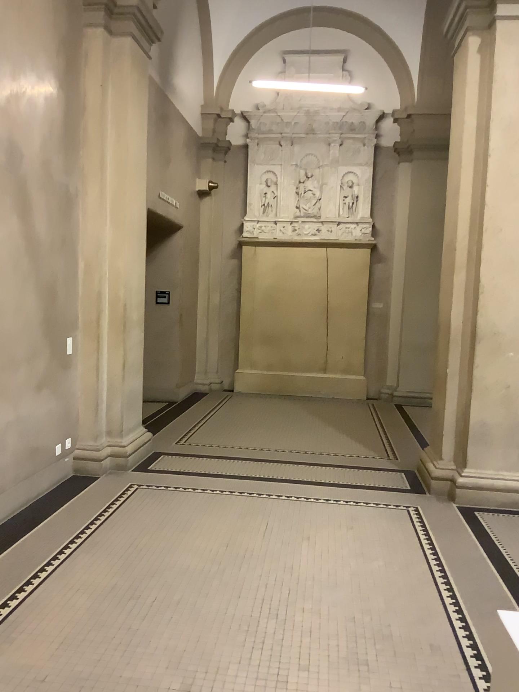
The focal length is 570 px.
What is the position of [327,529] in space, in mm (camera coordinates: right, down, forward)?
(484, 1350, 4055)

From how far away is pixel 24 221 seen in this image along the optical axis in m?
4.14

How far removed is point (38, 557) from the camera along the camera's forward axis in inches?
136

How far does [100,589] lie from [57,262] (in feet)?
9.20

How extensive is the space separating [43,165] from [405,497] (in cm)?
393

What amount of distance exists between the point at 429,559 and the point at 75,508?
8.22 feet

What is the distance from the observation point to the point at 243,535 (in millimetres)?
3908

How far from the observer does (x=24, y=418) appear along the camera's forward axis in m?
4.28

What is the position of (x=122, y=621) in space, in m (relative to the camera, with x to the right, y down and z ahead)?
(-0.67, 1.40, 2.84)

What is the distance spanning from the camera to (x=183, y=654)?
2.60m

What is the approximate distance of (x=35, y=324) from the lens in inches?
173

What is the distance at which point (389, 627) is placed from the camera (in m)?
2.88

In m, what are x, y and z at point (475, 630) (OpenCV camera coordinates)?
(1.06, 1.43, 2.82)

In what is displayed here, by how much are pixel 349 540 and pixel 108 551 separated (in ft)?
5.18

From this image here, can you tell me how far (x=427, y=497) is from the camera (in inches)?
187

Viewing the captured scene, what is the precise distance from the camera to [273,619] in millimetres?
2906
